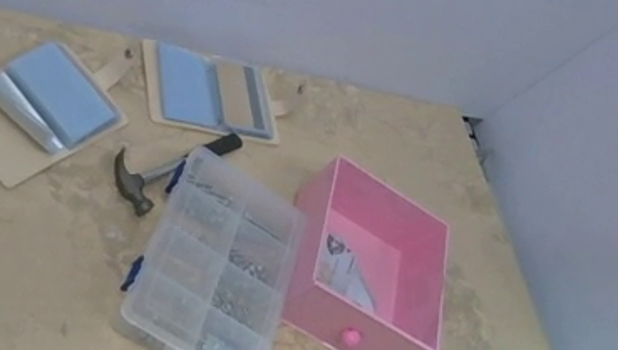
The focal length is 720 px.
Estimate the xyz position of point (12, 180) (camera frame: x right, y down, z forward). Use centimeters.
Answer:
(-25.4, 0.2, 59.1)

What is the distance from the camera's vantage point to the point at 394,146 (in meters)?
0.961

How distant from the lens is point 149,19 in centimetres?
76.9

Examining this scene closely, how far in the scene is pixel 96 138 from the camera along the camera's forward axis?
67.4 centimetres

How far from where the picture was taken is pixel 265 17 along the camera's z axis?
2.692 feet

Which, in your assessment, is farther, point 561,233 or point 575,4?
point 561,233

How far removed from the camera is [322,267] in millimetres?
762

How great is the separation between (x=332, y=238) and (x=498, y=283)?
0.265m

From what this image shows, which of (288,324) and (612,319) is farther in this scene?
(612,319)

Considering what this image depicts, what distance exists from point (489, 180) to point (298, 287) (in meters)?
0.531

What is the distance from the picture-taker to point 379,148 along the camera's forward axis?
94.1cm

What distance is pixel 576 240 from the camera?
1006 millimetres

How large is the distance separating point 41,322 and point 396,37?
55.6 centimetres

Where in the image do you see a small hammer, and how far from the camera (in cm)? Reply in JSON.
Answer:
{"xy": [156, 169], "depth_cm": 69.0}

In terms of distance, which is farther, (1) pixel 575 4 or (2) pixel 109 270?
(1) pixel 575 4

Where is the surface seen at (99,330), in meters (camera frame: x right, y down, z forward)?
(-0.173, 0.129, 0.575)

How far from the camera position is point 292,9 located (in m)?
0.823

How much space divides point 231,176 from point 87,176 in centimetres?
13.8
